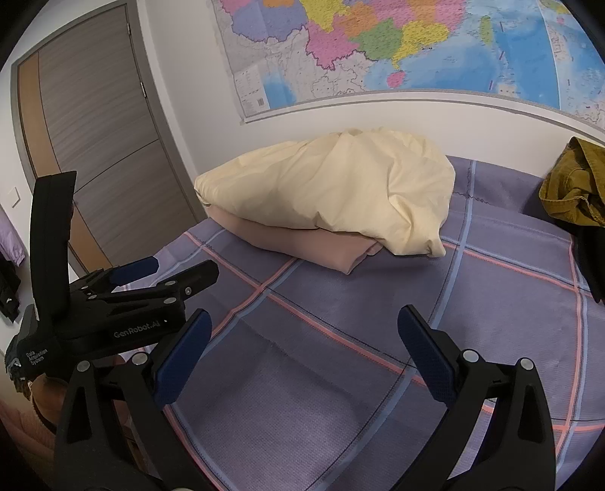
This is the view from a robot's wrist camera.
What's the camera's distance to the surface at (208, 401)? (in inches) Close to 5.8 inches.
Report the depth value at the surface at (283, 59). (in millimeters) It's roughly 390 millimeters from the lens.
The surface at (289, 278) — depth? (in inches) Roughly 9.6 inches from the viewpoint.
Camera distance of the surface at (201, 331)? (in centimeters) Roughly 9.4 centimeters.
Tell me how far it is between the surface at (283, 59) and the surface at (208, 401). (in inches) The distance is about 23.1 inches.
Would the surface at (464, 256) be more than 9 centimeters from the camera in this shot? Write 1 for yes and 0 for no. 1
